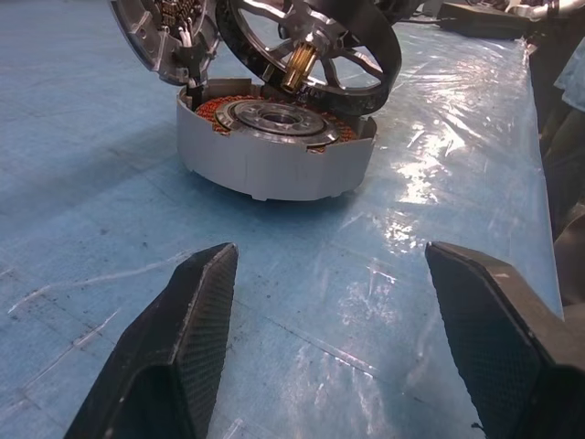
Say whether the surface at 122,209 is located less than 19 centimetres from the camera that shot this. yes
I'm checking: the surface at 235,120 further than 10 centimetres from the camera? yes
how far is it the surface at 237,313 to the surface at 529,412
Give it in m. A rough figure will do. 0.08 metres
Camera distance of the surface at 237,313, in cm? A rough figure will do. 12 centimetres
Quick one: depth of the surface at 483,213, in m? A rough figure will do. 0.19 metres
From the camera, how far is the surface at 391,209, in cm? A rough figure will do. 18 centimetres
